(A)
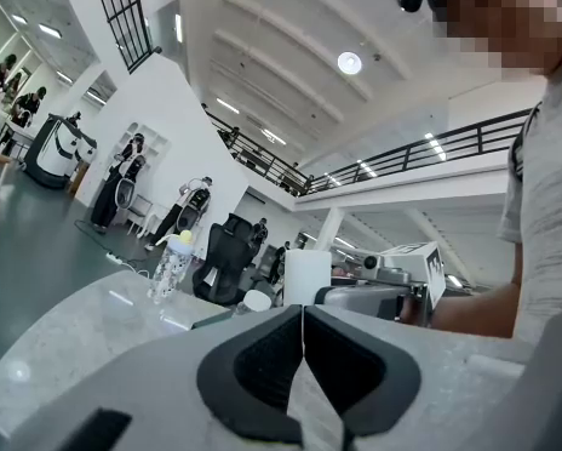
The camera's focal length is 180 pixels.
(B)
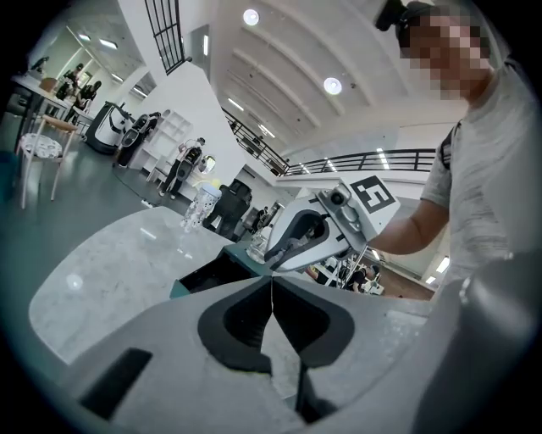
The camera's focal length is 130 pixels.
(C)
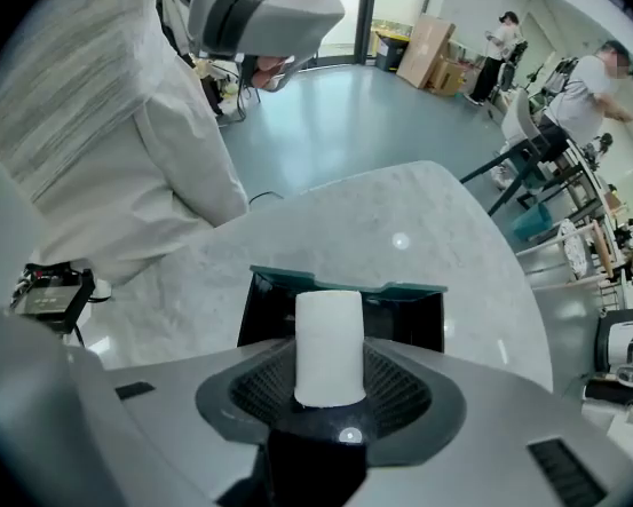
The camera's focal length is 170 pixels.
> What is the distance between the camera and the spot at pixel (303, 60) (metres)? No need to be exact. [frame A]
3.9
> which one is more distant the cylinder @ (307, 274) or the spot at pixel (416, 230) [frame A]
spot at pixel (416, 230)
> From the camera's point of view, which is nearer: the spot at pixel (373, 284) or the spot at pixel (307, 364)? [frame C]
spot at pixel (307, 364)
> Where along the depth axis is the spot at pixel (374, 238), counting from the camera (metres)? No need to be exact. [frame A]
4.5
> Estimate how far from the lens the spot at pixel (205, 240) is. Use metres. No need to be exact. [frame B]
0.5
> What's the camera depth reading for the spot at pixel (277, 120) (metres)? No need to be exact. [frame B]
5.4
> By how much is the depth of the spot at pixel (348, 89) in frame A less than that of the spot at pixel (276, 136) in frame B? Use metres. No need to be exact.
1.7
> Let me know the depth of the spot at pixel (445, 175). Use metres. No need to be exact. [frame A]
1.6
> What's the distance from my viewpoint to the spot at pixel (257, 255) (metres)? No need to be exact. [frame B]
0.3
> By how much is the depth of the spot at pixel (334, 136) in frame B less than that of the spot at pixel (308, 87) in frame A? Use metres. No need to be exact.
0.8
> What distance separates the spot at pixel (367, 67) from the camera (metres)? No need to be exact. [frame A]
3.3
